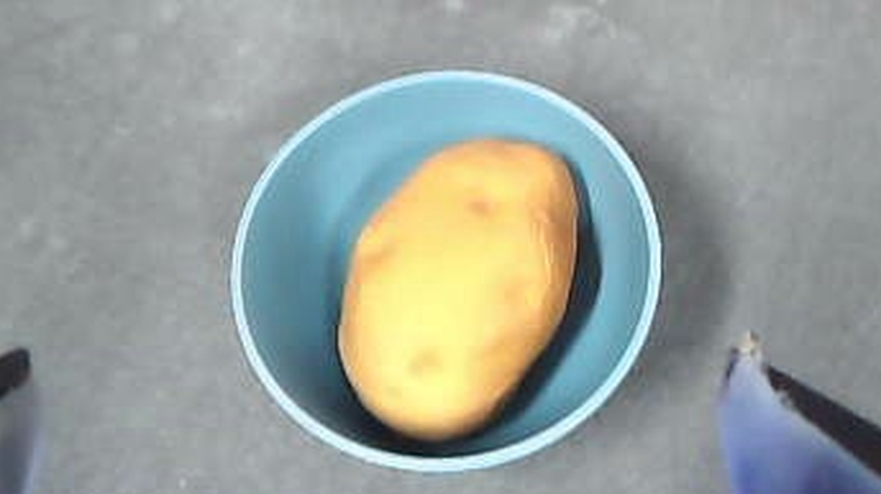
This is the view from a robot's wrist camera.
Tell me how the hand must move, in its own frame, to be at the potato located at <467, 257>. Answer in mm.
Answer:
Right by 24 millimetres, down by 70 millimetres and forward by 174 millimetres.
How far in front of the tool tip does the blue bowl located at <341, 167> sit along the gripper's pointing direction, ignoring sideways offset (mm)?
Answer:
About 222 millimetres.
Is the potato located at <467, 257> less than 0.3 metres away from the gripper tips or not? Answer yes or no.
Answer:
Yes.
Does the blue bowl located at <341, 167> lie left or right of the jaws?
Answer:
Left.
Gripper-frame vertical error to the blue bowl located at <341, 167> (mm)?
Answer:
Down by 62 millimetres.
